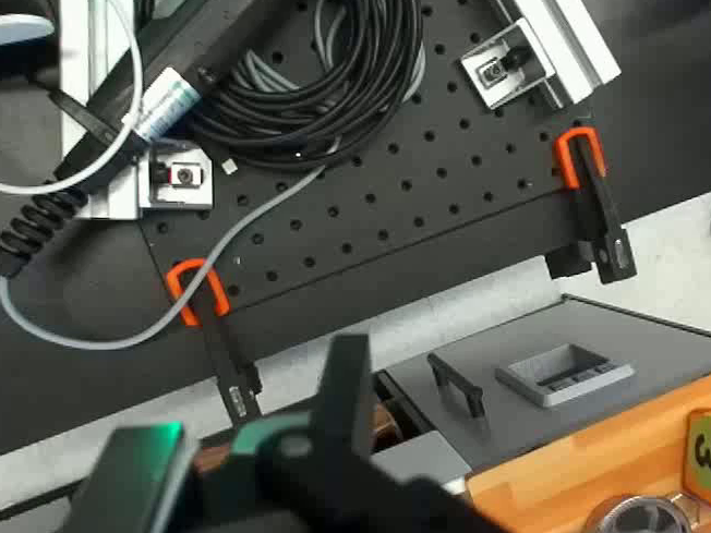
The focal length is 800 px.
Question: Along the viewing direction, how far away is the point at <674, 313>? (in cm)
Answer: 130.7 centimeters

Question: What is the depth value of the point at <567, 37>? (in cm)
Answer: 52.3 centimeters

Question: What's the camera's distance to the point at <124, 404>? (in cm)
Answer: 53.5 centimeters

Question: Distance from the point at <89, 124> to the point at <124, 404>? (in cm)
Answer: 17.9 centimeters

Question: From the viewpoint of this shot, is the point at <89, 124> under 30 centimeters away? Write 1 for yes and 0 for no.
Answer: 0

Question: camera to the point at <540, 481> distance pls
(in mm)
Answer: 689 millimeters

